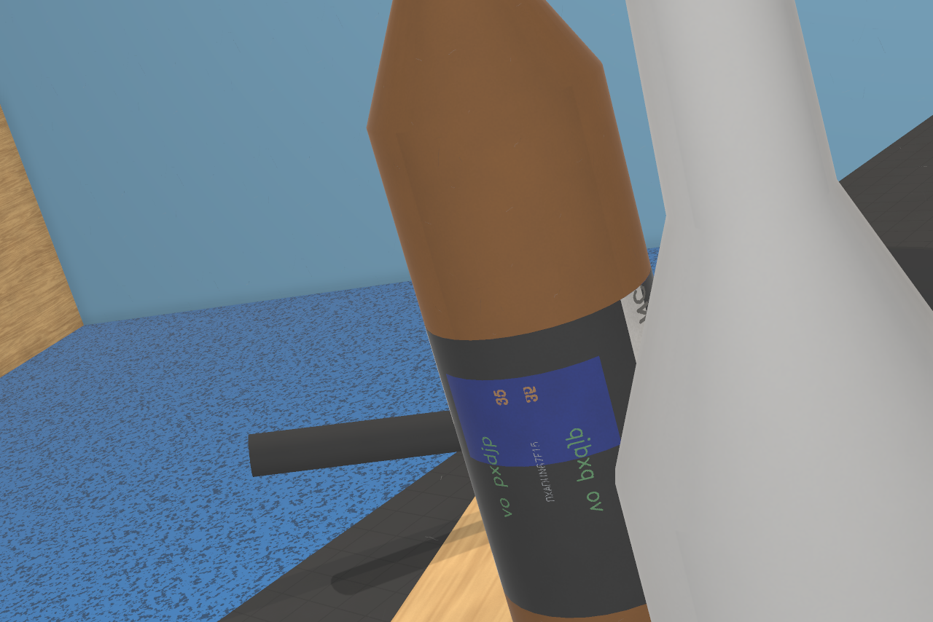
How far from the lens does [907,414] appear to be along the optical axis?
23.6 cm

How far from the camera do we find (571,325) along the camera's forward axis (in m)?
0.468

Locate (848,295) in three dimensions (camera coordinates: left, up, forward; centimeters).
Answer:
(-6.7, 0.3, 23.8)

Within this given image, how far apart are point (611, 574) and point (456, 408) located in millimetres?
84

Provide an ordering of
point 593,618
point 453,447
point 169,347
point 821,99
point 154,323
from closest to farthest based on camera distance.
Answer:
1. point 593,618
2. point 453,447
3. point 821,99
4. point 169,347
5. point 154,323

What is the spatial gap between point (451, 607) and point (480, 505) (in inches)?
4.54

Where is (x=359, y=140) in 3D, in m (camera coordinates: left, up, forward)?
(0.273, 0.436, 3.442)

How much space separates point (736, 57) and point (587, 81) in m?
0.233

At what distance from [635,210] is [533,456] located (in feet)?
0.316

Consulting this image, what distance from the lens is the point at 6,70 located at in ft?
12.451

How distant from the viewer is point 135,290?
3.925 m

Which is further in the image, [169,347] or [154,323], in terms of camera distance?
[154,323]

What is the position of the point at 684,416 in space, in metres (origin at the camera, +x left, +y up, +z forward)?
(-0.040, -0.019, 0.246)

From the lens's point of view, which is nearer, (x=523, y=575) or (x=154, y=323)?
(x=523, y=575)

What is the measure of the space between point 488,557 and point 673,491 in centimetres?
41.6

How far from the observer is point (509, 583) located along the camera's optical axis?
0.524m

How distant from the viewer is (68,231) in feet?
12.913

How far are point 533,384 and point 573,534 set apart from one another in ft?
0.199

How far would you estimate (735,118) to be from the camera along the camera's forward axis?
233mm

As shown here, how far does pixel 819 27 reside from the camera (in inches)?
114.01

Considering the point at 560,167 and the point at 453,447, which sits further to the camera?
the point at 453,447

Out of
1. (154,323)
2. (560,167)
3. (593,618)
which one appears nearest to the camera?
(560,167)

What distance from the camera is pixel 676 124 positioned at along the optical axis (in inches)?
9.40
